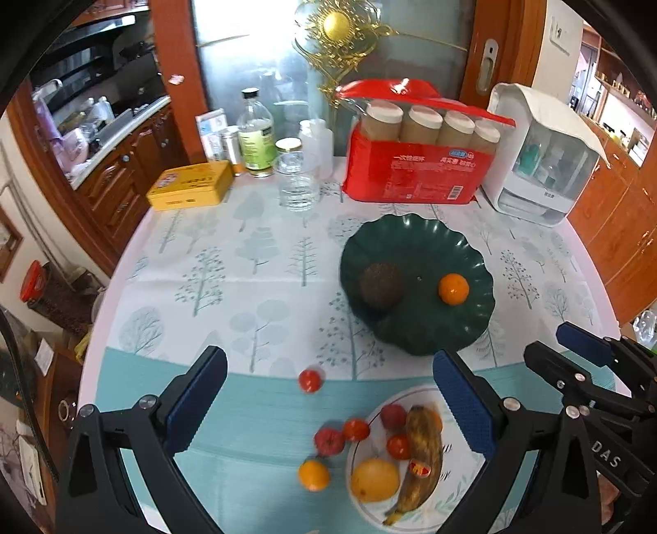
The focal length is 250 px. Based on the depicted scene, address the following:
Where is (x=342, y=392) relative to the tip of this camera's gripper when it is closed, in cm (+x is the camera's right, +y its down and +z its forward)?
(1.8, 10.1, 14.9)

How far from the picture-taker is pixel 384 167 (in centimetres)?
38.1

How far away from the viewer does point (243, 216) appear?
1.458ft

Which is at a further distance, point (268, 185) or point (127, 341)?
point (268, 185)

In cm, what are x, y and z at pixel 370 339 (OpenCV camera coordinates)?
(5.6, 7.9, 31.7)

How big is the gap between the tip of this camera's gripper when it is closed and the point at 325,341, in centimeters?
19.1

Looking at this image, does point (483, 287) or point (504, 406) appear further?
point (483, 287)

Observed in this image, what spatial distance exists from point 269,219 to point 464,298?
1.140ft

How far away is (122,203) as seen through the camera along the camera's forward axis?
1021 mm

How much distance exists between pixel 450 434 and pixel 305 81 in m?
0.691

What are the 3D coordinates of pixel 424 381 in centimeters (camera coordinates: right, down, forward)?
(12.3, 13.0, 28.3)

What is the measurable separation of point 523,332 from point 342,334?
29.8 cm

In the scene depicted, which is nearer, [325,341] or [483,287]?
[325,341]

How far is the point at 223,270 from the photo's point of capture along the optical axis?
376mm

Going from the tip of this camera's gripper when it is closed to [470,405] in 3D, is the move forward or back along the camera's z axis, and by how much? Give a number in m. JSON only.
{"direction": "back", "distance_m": 0.059}

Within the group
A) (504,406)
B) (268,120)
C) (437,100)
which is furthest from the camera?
(268,120)

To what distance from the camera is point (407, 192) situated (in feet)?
1.439

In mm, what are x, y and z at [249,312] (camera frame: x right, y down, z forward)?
(-107, 47, 336)

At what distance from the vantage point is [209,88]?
416 mm

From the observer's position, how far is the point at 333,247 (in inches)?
15.77

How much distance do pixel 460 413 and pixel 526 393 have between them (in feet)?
1.072

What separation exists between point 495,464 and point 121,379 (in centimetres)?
43.5

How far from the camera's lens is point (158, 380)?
273mm

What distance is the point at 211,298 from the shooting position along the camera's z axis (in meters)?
0.348

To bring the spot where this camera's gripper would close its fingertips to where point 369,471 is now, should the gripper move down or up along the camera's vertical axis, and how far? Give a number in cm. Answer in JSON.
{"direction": "down", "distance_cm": 15.6}

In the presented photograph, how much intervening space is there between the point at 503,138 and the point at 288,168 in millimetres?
453

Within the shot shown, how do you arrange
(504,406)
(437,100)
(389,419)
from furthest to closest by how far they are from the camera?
(437,100)
(389,419)
(504,406)
